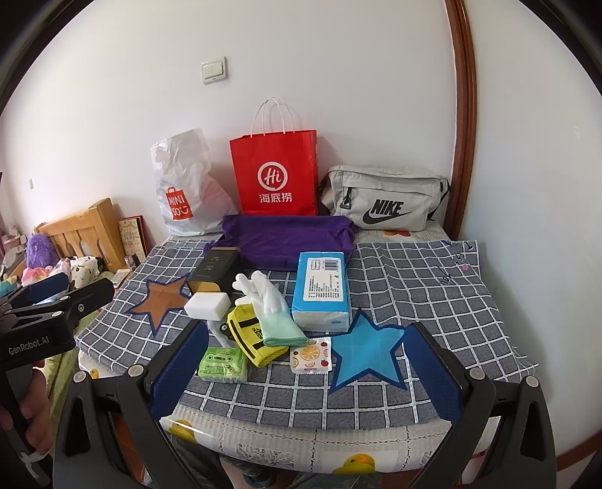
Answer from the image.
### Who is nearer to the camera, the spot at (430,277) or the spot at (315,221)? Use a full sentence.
Of the spot at (430,277) and the spot at (315,221), nearest the camera position is the spot at (430,277).

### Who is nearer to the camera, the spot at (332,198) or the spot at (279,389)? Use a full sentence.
Of the spot at (332,198) and the spot at (279,389), nearest the camera position is the spot at (279,389).

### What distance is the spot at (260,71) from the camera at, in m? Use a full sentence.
The distance between the camera and the spot at (260,71) comes out to 0.535m.

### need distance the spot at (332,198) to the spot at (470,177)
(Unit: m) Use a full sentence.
Going straight from the spot at (332,198) to the spot at (470,177) covers 0.488m.

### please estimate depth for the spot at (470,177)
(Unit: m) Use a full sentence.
The z-distance from the camera to the spot at (470,177) is 0.602m.

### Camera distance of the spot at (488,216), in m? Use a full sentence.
The camera is separated from the spot at (488,216) by 0.532m.

